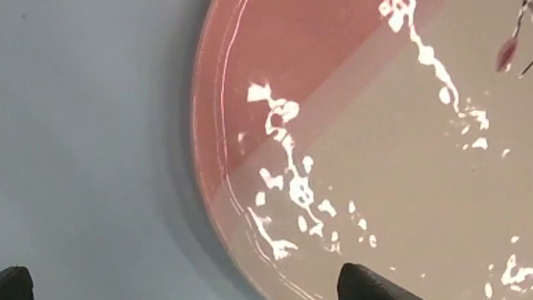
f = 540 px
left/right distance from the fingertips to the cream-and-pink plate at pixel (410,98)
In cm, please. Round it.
9 cm right.
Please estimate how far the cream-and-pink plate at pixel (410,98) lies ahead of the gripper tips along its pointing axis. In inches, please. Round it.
The cream-and-pink plate at pixel (410,98): 3 in.
